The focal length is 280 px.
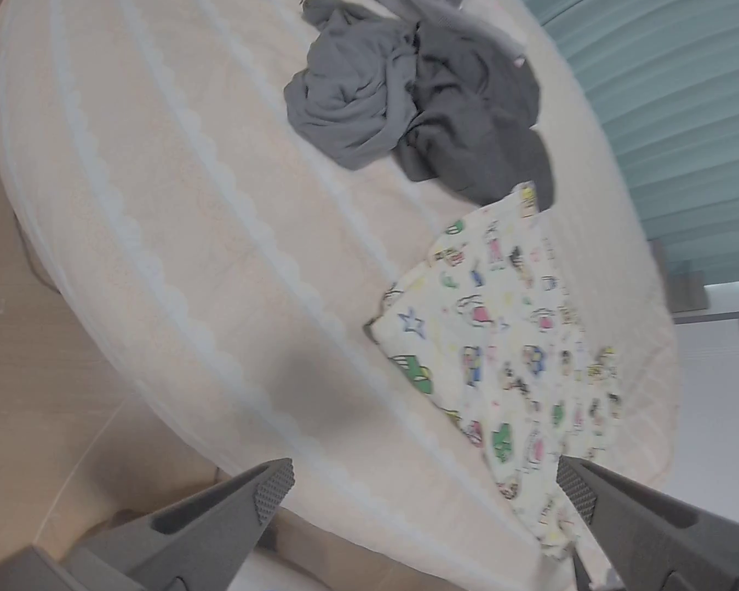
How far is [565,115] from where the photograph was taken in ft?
1.970

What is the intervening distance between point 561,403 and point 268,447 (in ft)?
1.386

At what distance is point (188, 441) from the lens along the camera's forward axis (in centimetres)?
21.4

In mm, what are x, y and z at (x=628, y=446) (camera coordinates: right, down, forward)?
(660, 390, 479)

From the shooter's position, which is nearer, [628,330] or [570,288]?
[570,288]

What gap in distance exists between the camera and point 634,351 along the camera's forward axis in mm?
593

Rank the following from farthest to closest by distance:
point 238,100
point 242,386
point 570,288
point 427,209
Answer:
point 570,288, point 427,209, point 238,100, point 242,386

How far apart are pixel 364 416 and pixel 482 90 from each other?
38.1 cm

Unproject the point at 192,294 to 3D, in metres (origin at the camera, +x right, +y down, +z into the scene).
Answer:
(-0.121, -0.002, 0.183)

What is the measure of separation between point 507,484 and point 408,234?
0.315 meters

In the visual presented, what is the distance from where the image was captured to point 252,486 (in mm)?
70

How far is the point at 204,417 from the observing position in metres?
0.185

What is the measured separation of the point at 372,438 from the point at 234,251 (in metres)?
0.181

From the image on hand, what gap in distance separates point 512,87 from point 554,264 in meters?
0.273

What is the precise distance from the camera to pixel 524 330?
0.338 m

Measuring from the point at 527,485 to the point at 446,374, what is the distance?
0.240m

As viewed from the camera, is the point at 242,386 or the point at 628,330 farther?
the point at 628,330

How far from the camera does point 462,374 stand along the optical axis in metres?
0.236

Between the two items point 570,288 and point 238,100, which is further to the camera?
point 570,288

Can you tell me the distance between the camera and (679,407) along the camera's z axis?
0.601 m

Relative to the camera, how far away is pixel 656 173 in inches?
36.70

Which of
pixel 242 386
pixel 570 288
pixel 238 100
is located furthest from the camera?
pixel 570 288

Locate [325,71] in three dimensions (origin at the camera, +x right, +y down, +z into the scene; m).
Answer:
(-0.045, -0.192, 0.214)
